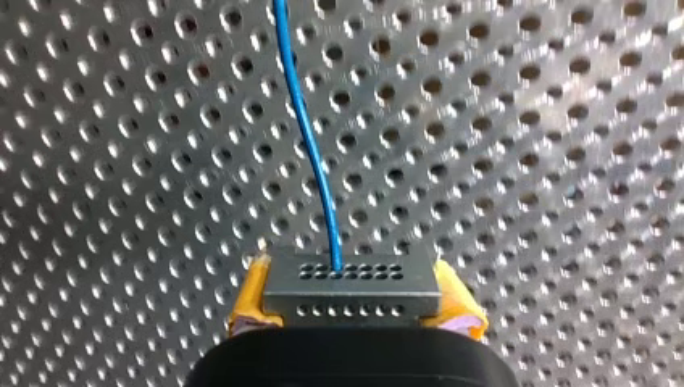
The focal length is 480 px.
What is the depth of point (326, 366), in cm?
7.8
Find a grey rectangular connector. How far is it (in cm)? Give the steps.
Pixel: (381, 294)
Endpoints: (265, 287), (437, 287)
Apparent size = 437 - 265 = 172 px
True size ≈ 4.0 cm
Distance = focal length × true size / apparent size = 480 × 4.0 / 172 = 11.2 cm
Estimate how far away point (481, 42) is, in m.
0.20
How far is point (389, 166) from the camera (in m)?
0.23
